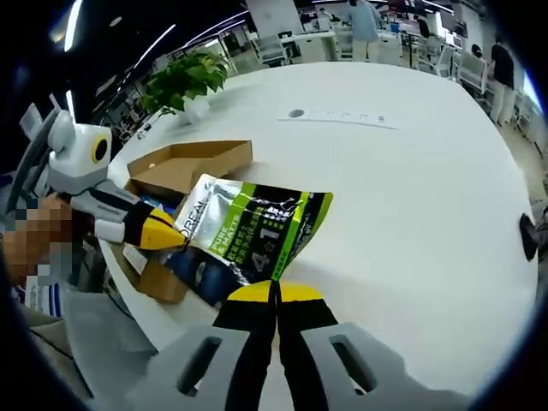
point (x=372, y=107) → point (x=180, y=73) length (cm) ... 61.4
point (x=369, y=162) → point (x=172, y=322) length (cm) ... 42.6
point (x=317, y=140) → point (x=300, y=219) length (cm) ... 25.0
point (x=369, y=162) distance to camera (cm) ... 27.2
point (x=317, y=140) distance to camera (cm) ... 33.8
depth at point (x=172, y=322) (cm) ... 21.0
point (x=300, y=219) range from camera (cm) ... 13.8
